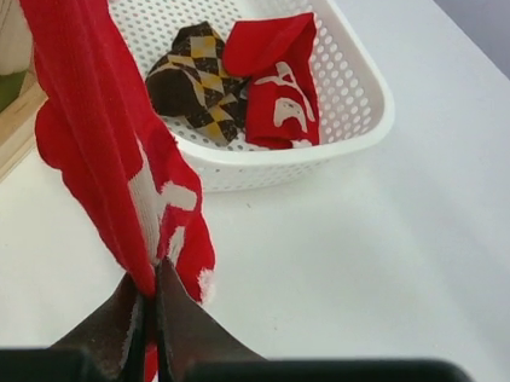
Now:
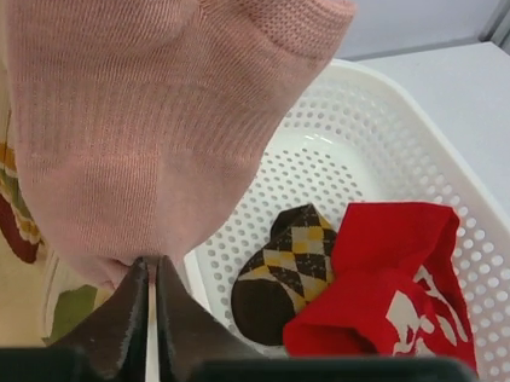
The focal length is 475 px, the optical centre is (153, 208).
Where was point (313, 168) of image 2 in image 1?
[207, 2]
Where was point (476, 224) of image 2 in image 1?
[327, 32]
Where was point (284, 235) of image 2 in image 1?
[184, 43]
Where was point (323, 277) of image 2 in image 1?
[216, 73]
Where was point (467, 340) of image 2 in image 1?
[314, 120]
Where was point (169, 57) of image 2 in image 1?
out of view
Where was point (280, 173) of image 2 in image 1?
[179, 3]
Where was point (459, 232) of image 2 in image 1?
[316, 41]
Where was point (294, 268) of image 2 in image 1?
[193, 66]
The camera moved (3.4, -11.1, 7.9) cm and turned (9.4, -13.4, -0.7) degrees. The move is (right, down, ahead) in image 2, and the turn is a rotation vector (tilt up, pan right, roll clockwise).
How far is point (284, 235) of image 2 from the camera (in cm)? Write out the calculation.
In image 1: (184, 43)
Lens distortion: small
With the camera's turn undone = (184, 43) rotated by (-9.4, 13.4, 0.7) degrees = (297, 123)
Parallax in y = 123 - 235 = -112 px
Pixels from centre = 123 - 208 = -85 px
Depth = (focal length · move down - pixels from centre · move ahead) / parallax = (475 · (-11.1) - (-85) · 7.9) / (-112) = (-5272.5 - (-671.5)) / (-112) = -4601 / (-112) = 41.1 cm
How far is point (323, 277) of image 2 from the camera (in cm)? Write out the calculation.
In image 1: (216, 73)
Lens distortion: small
With the camera's turn undone = (216, 73) rotated by (-9.4, 13.4, 0.7) degrees = (332, 150)
Parallax in y = 150 - 277 = -127 px
Pixels from centre = 150 - 208 = -58 px
Depth = (focal length · move down - pixels from centre · move ahead) / parallax = (475 · (-11.1) - (-58) · 7.9) / (-127) = (-5272.5 - (-458.2)) / (-127) = -4814.3 / (-127) = 37.9 cm
